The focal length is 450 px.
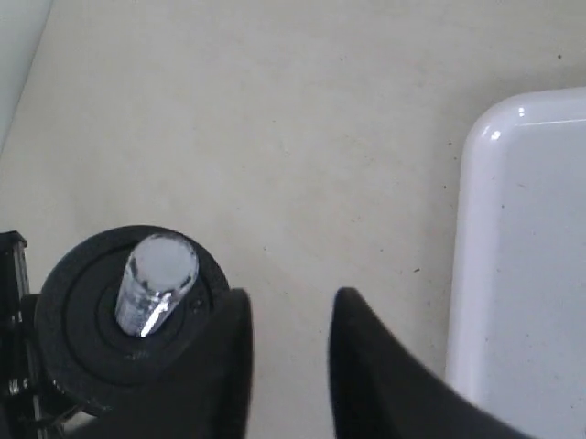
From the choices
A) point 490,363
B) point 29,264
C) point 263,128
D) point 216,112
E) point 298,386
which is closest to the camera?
point 490,363

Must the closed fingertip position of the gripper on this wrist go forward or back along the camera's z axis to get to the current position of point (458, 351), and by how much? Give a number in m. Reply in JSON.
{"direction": "forward", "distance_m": 0.125}

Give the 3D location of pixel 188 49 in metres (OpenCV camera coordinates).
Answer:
(-0.101, -0.147, 0.443)

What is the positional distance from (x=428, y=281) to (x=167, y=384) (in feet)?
0.708

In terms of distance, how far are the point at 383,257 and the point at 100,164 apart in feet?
1.250

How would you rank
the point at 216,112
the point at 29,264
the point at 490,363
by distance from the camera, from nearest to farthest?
the point at 490,363 < the point at 216,112 < the point at 29,264

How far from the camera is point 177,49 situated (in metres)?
0.455

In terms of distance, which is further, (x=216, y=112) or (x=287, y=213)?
(x=216, y=112)

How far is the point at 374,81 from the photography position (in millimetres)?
302

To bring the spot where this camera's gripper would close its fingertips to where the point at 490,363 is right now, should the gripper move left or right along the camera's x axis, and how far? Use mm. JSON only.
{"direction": "right", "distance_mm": 104}

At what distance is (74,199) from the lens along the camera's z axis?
22.08 inches

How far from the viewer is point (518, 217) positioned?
23.6cm

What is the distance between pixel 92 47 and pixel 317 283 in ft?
1.495

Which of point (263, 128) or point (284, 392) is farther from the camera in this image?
point (263, 128)

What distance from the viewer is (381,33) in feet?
0.992

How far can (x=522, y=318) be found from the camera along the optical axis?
0.754ft

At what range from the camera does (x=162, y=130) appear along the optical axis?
0.457 metres

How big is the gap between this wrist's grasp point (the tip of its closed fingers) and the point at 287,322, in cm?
21.6

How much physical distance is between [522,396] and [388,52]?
213mm

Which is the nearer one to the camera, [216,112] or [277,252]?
[277,252]

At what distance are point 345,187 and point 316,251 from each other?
0.051m

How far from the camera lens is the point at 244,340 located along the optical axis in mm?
88

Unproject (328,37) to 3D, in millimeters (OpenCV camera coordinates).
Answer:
(27, -119, 331)

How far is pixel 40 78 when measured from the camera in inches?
26.60

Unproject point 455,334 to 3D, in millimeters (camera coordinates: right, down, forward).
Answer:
(89, 73, 247)

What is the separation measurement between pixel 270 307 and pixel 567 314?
0.633ft

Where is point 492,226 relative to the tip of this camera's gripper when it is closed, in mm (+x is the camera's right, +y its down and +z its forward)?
(108, -18, 122)
